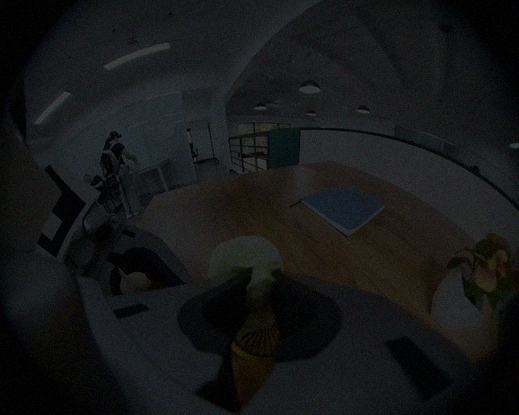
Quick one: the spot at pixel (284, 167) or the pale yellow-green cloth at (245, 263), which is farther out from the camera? The spot at pixel (284, 167)
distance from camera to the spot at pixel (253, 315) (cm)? 9.4 centimetres
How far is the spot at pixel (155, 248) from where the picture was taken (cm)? 10.9 centimetres
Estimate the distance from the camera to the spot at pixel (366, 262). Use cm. 15.2 centimetres
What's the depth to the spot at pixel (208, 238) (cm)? 21.3 centimetres
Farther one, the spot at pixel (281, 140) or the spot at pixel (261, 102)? The spot at pixel (261, 102)
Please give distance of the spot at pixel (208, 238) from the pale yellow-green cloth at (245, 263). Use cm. 14.3 centimetres
